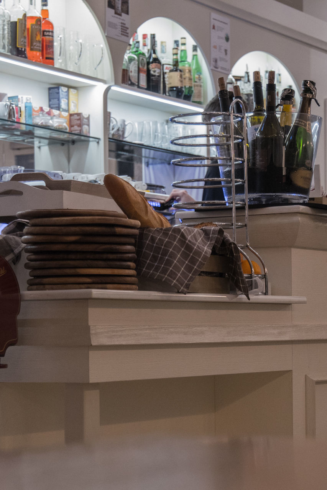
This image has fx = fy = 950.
<question>Depth estimate for the green glass bottle at (301, 145), please.
A) 266 cm B) 515 cm</question>
<answer>A)</answer>
<question>Distance of the gray plaid cloth at (184, 255) from the lens?
A) 148 cm B) 217 cm C) 102 cm D) 317 cm</question>
<answer>B)</answer>
<question>Work out how far point (44, 332) is from the camera's viewpoint.
A) 109 cm B) 386 cm C) 205 cm</question>
<answer>C)</answer>
<question>Identify whichever of point (307, 169) and the round wooden plate at (78, 239) lies farther from the camera.
A) the round wooden plate at (78, 239) B) point (307, 169)</question>
<answer>B)</answer>
<question>what is distance of point (102, 339) to the camera
A) 105 cm B) 29 cm C) 202 cm D) 55 cm</question>
<answer>C)</answer>
